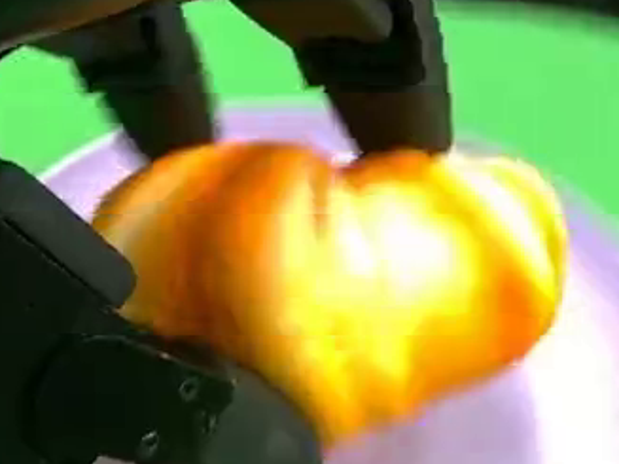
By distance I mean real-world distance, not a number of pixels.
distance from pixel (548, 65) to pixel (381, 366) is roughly 0.346 meters
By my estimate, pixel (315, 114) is 0.288 meters from the camera.
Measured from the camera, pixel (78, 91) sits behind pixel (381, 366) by 0.191 meters.
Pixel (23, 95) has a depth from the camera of 0.310 meters.
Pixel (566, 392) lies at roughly 0.210 meters from the camera.
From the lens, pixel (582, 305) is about 0.233 meters away.
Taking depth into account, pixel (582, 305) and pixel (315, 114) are 0.120 meters apart.
